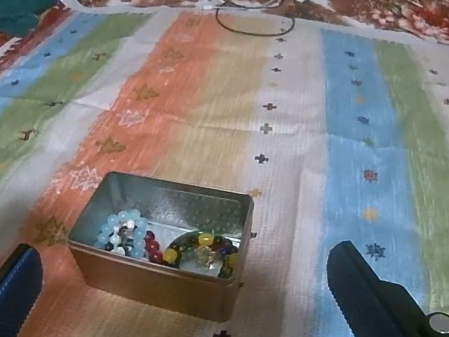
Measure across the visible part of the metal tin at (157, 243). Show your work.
Real size ≈ 11.1 cm
Edges: (144, 302), (172, 181)
Size in pixels = √((172 − 144)² + (302 − 181)²) = 124 px
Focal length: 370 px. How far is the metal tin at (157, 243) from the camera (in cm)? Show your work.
Distance from the camera = focal length × real size ÷ size in pixels = 370 × 11.1 ÷ 124 = 33.1 cm
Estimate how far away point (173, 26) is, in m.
0.748
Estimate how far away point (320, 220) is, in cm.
36.1
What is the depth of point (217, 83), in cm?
57.7
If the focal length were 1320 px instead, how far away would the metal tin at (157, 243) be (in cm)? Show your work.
Distance from the camera = focal length × real size ÷ size in pixels = 1320 × 11.1 ÷ 124 = 118.2 cm
